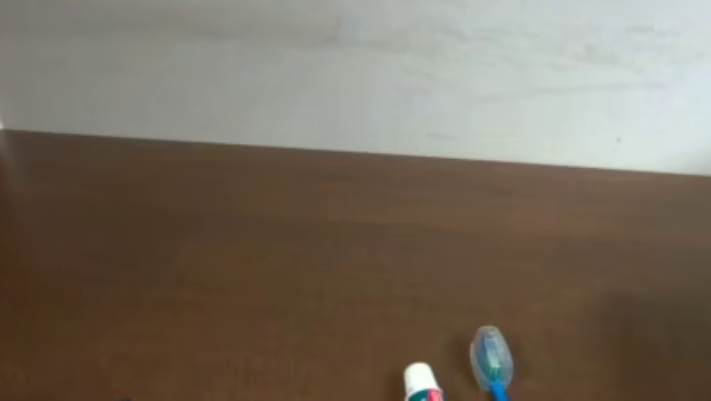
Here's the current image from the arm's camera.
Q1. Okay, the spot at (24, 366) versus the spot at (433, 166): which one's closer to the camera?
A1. the spot at (24, 366)

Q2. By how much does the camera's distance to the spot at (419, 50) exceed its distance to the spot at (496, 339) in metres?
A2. 0.252 metres

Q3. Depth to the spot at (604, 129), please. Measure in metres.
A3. 0.576 metres

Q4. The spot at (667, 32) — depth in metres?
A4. 0.521 metres

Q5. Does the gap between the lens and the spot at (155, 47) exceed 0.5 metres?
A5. yes

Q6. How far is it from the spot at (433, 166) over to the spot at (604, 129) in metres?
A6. 0.182 metres

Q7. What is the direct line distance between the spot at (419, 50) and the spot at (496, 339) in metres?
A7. 0.342 metres

